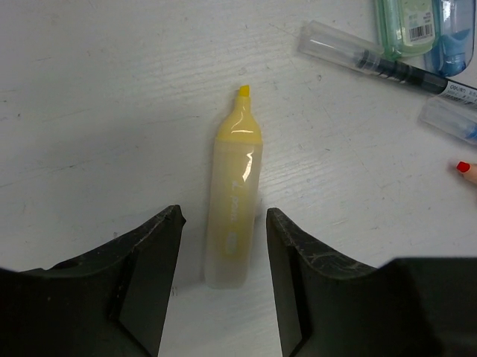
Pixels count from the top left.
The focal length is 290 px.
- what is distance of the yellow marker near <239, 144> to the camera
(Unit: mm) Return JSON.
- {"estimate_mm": 139}
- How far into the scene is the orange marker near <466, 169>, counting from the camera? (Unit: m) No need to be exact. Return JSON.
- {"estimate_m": 0.17}
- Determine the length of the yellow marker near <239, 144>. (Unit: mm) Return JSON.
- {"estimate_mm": 106}
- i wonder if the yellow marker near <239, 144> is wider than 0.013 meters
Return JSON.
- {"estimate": true}
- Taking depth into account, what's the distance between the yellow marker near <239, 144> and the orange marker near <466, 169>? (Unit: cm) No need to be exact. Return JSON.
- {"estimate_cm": 14}
